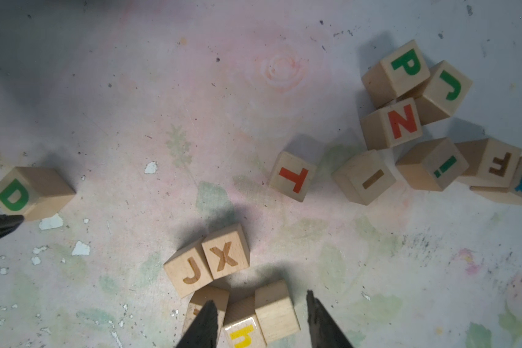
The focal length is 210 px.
Does the pale wooden letter block near (363, 179) appear on the left or right relative to the tool tip? Answer: right
Along the gripper's forward direction, how far do the fingertips have left to the pale wooden letter block near (363, 179), in mm? Just the number. Answer: 85
Would the jaws have to travel up or down in the wrist-cam image to be aimed directly at the pale wooden letter block near (363, 179)? Answer: up
